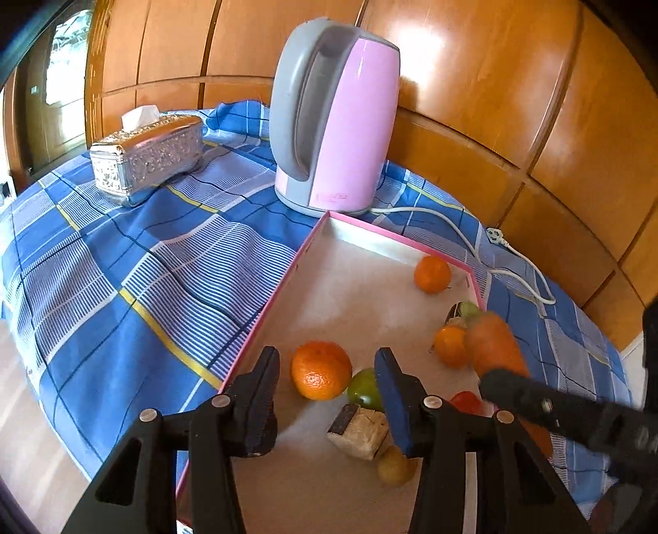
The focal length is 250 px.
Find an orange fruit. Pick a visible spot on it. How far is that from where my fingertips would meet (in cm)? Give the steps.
Where the fingertips would meet: at (325, 351), depth ≈ 13.1 cm
Orange fruit: at (320, 368), depth ≈ 13.9 cm
Ahead = object depth − fingertip depth = 13.9 − 13.1 = 0.8 cm
Right of the fingertips ≈ -0.3 cm
Down from the fingertips ≈ 1.2 cm
Straight-line distance = √(ahead² + right² + down²) = √(0.8² + (-0.3)² + 1.2²) = 1.5 cm
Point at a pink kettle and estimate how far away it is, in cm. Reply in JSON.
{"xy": [337, 80], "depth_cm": 19.1}
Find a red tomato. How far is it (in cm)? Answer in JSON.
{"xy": [464, 401], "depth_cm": 15.4}
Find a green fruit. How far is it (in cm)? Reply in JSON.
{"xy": [362, 390], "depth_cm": 14.1}
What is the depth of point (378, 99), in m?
0.217
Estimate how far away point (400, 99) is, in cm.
35.3
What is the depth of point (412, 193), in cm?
43.2
